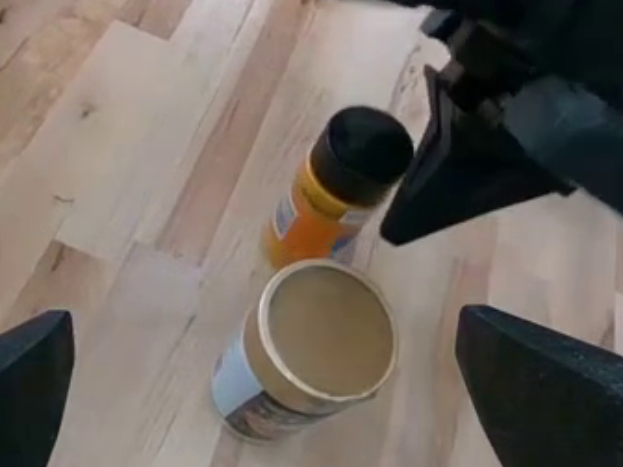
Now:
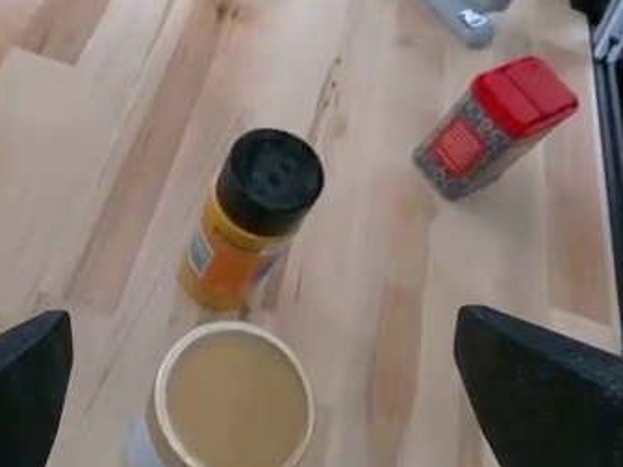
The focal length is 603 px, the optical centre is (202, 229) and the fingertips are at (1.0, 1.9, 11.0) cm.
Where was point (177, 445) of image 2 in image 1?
[278, 362]
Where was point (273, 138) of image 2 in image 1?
[367, 114]
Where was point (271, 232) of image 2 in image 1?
[357, 200]
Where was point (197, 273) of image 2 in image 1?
[278, 235]
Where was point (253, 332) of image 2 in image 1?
[344, 271]
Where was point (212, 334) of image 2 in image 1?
[307, 268]
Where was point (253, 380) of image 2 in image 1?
[344, 313]
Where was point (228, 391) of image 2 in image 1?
[322, 320]
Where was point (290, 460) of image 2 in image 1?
[376, 382]
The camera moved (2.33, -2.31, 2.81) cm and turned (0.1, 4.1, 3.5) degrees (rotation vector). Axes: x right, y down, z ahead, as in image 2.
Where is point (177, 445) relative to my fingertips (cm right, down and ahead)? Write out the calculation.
In image 1: (278, 362)
Lens distortion: small
Without the rotation = (278, 362) rotated by (-0.1, -4.1, -3.5) degrees = (242, 359)
Shift in y = 359 - 445 = -86 px
Pixels from centre = 359 - 229 = 130 px
Depth = (focal length · move down - pixels from centre · move ahead) / shift = (603 · (-2.31) - 130 · 2.81) / (-86) = (-1392.93 - 365.3) / (-86) = -1758.23 / (-86) = 20.4 cm
Right of the camera = (x - centre x) · depth / focal length = (177 - 202) · 20.4 / 603 = -0.8 cm
Down from the camera = (y - centre y) · depth / focal length = (445 - 229) · 20.4 / 603 = 7.3 cm
Offset = (right, down, depth) - fingertips = (-0.8, 7.3, 20.4) - (1.0, 1.9, 11.0) = (-1.8, 5.4, 9.4) cm
Would closing now pinch that exact spot? no
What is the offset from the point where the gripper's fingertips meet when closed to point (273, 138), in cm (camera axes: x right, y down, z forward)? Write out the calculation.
In image 1: (367, 114)
Lens distortion: small
Without the rotation = (367, 114) rotated by (-0.1, -4.1, -3.5) degrees = (314, 109)
Shift in x = 314 - 273 = 41 px
Pixels from centre = 314 - 202 = 112 px
Depth = (focal length · move right - pixels from centre · move ahead) / shift = (603 · 2.33 - 112 · 2.81) / 41 = (1404.99 - 314.72) / 41 = 1090.27 / 41 = 26.6 cm
Right of the camera = (x - centre x) · depth / focal length = (273 - 202) · 26.6 / 603 = 3.1 cm
Down from the camera = (y - centre y) · depth / focal length = (138 - 229) · 26.6 / 603 = -4.0 cm
Offset = (right, down, depth) - fingertips = (3.1, -4.0, 26.6) - (1.0, 1.9, 11.0) = (2.1, -5.9, 15.6) cm
Would closing now pinch that exact spot? no
